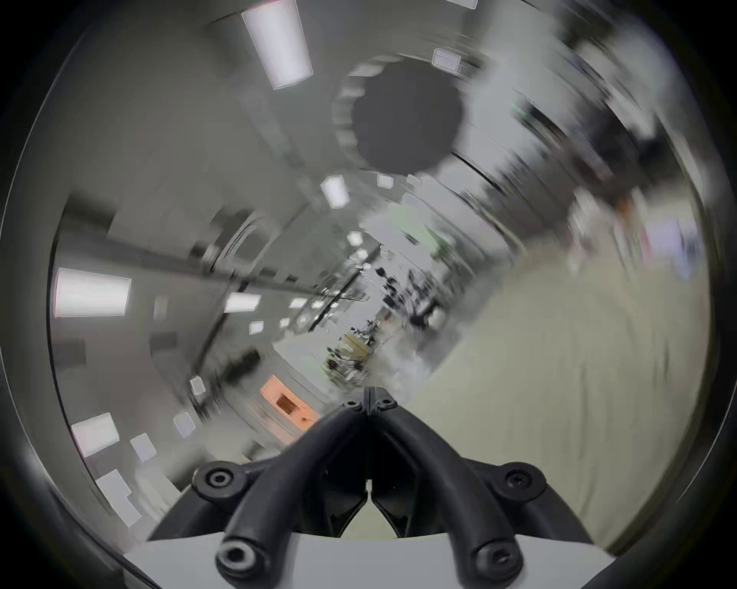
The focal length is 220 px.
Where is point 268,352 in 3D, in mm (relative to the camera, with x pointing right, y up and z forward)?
(-3542, -2033, 6981)

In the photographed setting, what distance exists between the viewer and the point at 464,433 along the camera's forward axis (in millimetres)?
574

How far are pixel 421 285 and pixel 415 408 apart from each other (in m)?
3.75

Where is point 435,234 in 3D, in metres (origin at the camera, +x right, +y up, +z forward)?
(1.256, 1.142, 3.882)

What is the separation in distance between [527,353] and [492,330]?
33.6 cm

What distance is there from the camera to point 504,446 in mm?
388

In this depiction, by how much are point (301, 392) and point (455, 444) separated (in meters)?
7.21

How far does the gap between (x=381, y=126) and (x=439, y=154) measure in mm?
434

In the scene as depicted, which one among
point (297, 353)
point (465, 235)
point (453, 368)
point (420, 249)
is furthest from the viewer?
point (297, 353)

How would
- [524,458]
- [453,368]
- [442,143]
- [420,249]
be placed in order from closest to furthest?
1. [524,458]
2. [453,368]
3. [442,143]
4. [420,249]

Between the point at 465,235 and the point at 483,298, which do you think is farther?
the point at 465,235

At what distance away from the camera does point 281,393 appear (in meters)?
6.66

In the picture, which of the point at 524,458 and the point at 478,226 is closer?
the point at 524,458

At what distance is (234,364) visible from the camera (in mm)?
6402

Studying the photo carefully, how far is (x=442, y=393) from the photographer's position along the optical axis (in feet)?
3.00

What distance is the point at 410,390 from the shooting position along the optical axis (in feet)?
8.81

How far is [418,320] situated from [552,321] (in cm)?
375.0

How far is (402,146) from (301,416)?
786.9cm

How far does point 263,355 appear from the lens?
22.789 feet

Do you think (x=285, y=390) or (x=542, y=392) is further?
(x=285, y=390)

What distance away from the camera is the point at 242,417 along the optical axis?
5.94m

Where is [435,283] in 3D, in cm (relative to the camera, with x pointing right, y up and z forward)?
(143.1, 24.8, 458.6)

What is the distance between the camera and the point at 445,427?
689mm
